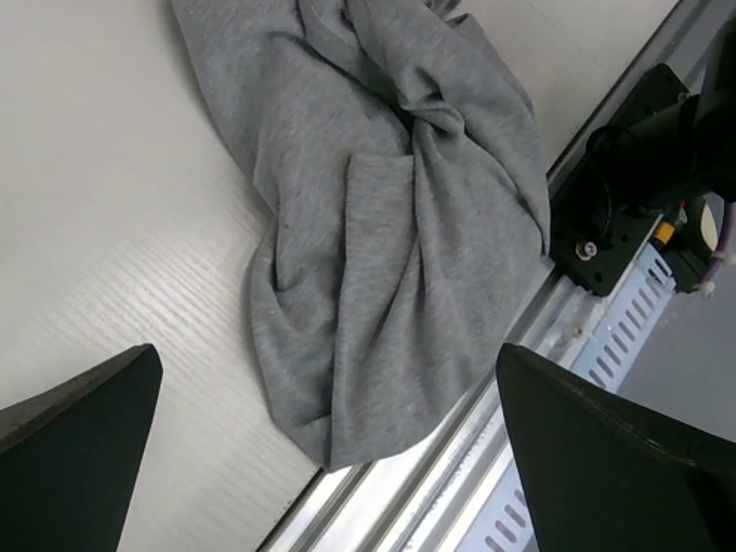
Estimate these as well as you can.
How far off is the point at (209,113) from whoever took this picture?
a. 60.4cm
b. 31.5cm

b

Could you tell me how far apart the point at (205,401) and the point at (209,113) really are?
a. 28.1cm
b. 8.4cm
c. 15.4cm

c

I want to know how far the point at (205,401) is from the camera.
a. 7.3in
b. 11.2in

b

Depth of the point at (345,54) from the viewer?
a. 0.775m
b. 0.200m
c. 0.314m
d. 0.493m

c

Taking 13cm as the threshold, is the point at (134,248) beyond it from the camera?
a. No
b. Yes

b

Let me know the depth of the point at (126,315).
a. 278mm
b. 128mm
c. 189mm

a

